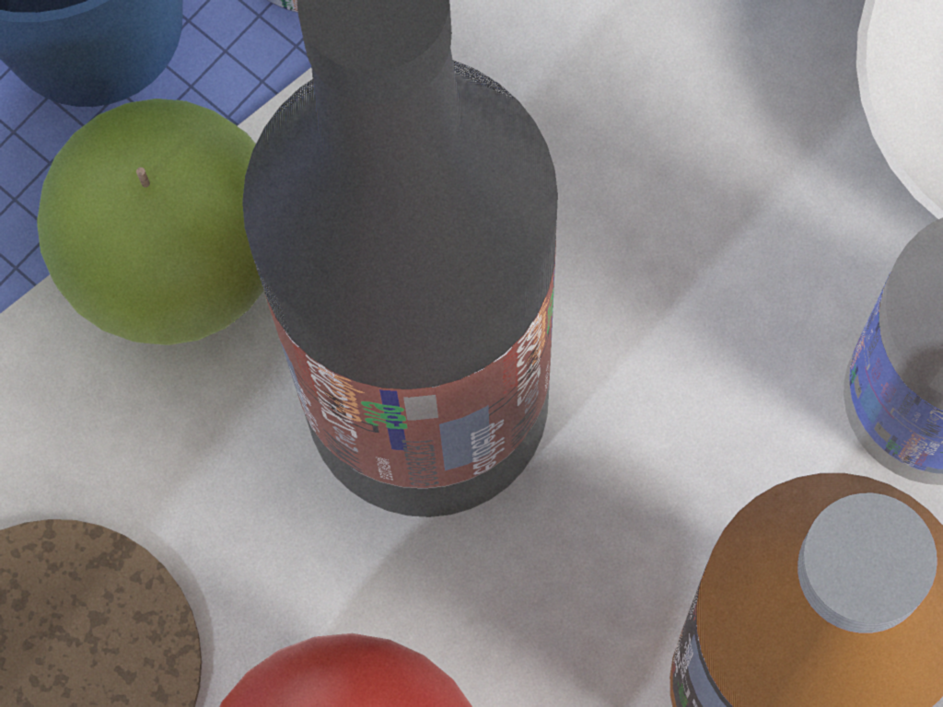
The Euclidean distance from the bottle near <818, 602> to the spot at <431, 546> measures 22.0cm.
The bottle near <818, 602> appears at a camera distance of 56.1cm.
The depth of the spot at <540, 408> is 72.5cm.
